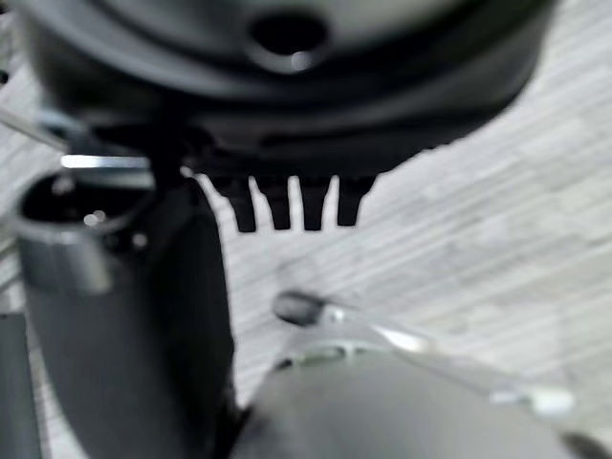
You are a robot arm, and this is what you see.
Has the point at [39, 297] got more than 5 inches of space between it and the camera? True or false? False.
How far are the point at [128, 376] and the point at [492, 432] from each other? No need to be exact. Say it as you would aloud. Six inches.
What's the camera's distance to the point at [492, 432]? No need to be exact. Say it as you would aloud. Five inches.
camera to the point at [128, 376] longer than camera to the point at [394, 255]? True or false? False.
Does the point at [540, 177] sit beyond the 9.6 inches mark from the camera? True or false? True.
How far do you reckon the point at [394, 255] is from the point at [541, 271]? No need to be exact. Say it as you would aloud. Ten inches.
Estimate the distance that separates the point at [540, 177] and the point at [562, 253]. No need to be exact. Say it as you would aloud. Six inches.
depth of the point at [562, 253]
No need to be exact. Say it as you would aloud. Twenty inches.
